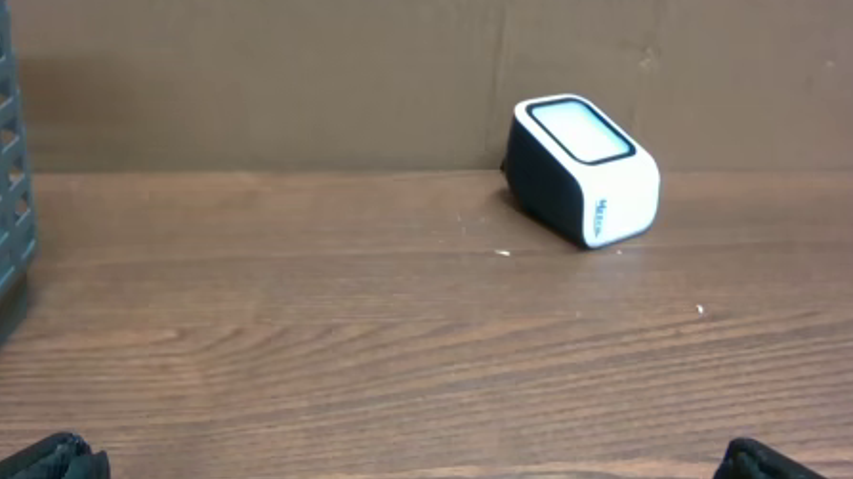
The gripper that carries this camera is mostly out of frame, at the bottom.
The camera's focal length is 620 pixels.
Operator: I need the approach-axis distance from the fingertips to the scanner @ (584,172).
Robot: 38.4 cm
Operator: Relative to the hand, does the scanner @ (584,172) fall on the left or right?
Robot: Right
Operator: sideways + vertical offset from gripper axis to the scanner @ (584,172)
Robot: Right: 14.5 cm; down: 8.3 cm
